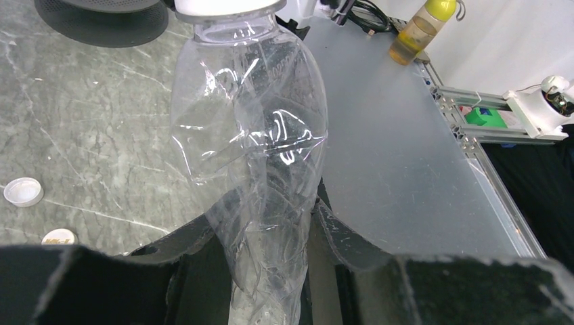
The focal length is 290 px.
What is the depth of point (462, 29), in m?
1.497
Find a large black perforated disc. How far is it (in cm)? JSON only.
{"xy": [104, 30], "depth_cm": 47.1}
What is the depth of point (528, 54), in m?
1.415
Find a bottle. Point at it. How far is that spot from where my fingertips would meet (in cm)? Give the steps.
Where the fingertips would meet: pixel (274, 198), depth ~ 14.9 cm
Bottle: pixel (417, 34), depth ~ 71.4 cm
Forward = object depth - fingertip depth = 71.4 - 14.9 = 56.5 cm
Right of the fingertips ~ 32.9 cm
Down from the fingertips ~ -33.8 cm
Distance = sqrt(forward**2 + right**2 + down**2) = sqrt(56.5**2 + 32.9**2 + (-33.8)**2) = 73.6 cm
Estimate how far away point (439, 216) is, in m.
0.534
